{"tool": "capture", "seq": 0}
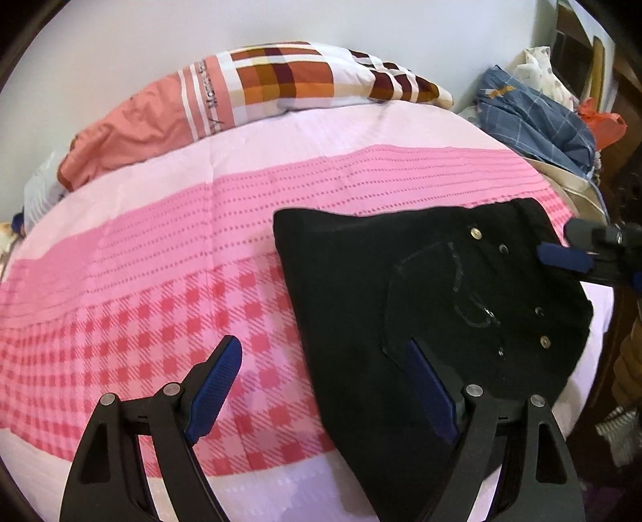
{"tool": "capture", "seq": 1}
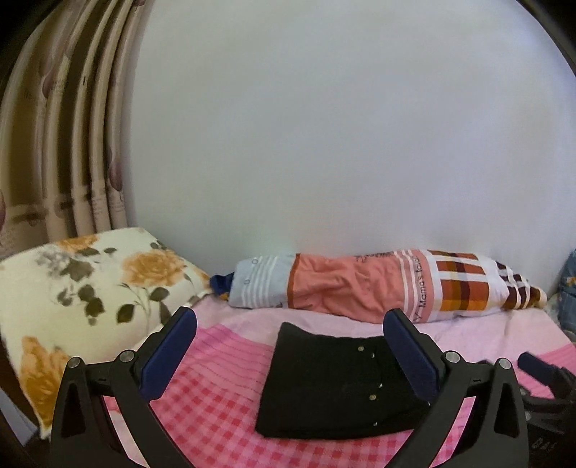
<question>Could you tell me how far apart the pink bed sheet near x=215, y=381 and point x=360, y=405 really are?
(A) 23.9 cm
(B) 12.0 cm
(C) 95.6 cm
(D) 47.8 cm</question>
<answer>(A) 23.9 cm</answer>
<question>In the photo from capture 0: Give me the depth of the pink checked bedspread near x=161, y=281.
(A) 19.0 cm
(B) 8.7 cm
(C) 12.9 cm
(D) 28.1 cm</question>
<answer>(A) 19.0 cm</answer>
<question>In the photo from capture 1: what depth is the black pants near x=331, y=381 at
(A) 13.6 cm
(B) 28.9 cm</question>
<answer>(B) 28.9 cm</answer>
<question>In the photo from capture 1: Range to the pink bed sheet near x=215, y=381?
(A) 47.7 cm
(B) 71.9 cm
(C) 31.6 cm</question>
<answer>(C) 31.6 cm</answer>
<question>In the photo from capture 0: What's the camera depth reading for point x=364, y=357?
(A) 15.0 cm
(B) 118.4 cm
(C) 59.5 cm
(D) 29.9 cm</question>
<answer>(A) 15.0 cm</answer>
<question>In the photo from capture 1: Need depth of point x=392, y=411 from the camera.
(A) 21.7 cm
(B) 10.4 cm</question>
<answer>(A) 21.7 cm</answer>
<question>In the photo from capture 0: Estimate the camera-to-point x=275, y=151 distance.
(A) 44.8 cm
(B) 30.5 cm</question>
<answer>(B) 30.5 cm</answer>
